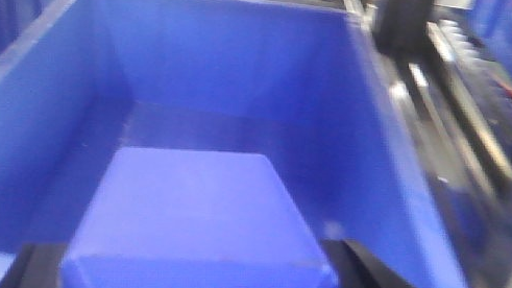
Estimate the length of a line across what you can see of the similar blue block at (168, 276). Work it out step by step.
Physical size ~ 3.9 cm
Edges: (59, 276), (336, 276)
Size in pixels = 336 - 59 = 277 px
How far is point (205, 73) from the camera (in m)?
0.681
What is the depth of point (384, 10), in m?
0.919
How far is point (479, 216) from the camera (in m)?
0.621
